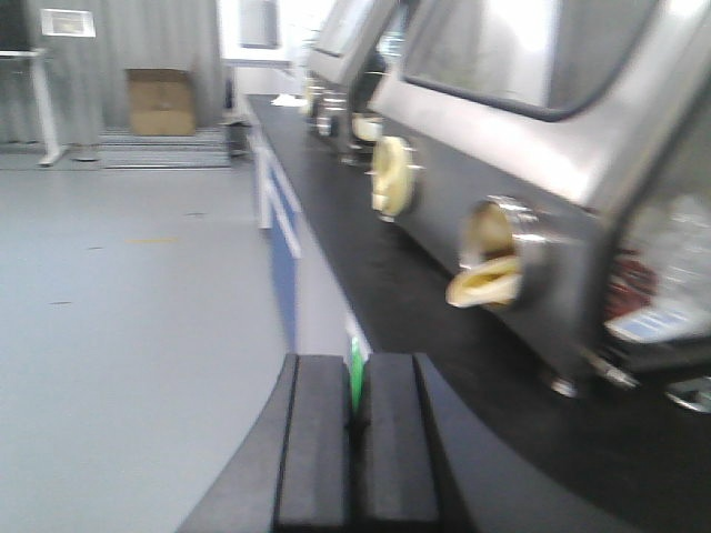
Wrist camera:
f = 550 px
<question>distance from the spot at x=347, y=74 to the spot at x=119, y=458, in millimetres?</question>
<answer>roughly 1233 mm</answer>
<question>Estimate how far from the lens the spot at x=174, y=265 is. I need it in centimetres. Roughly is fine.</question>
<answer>Close to 269 cm.</answer>
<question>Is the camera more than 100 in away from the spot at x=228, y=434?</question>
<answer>No.</answer>
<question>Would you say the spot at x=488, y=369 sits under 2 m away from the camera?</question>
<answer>Yes.</answer>
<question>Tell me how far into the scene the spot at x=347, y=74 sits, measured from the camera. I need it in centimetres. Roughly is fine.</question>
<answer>Somewhere near 158 cm.</answer>
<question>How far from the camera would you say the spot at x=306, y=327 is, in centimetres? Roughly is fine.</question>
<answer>The depth is 165 cm.</answer>
